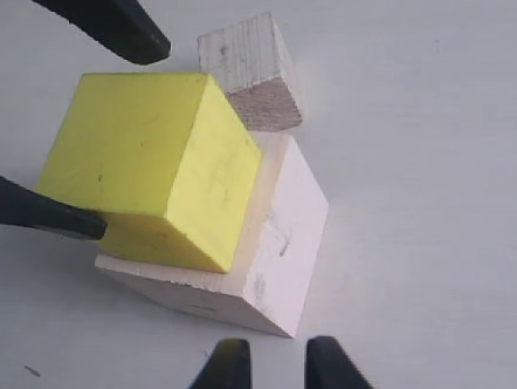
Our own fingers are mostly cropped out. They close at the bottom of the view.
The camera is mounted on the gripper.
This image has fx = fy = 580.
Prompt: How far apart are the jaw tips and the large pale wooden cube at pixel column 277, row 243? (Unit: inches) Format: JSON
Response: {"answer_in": 6.0}

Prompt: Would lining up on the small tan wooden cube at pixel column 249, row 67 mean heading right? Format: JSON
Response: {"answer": false}

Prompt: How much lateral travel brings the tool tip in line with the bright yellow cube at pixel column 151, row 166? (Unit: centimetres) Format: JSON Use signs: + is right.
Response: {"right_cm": -4.4}

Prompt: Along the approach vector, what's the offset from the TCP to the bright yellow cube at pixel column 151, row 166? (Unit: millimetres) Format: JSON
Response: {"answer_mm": 102}

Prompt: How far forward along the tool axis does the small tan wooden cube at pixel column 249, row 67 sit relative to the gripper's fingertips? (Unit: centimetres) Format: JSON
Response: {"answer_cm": 24.3}

